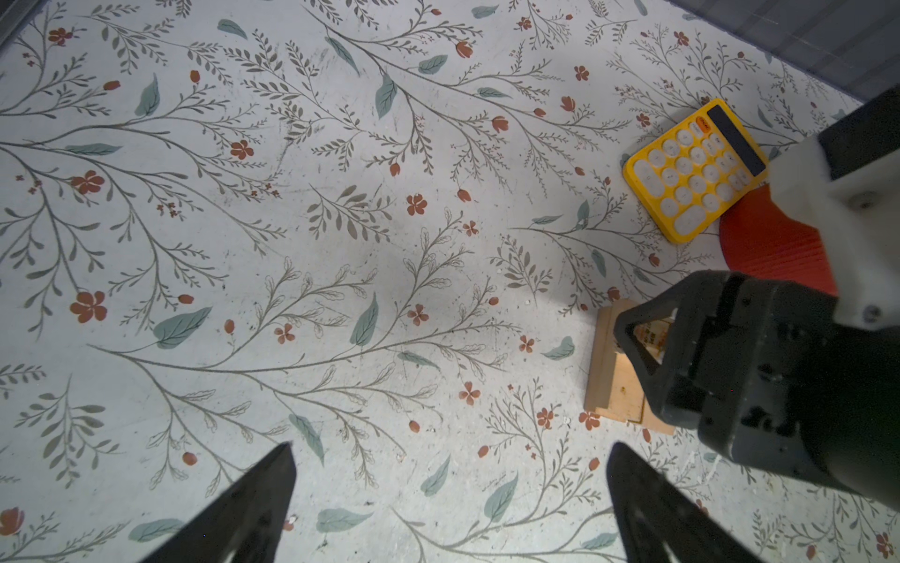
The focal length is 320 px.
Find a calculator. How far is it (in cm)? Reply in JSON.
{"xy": [696, 170], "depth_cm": 29.2}
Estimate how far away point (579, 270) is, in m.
0.26
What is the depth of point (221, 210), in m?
0.21
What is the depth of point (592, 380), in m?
0.23
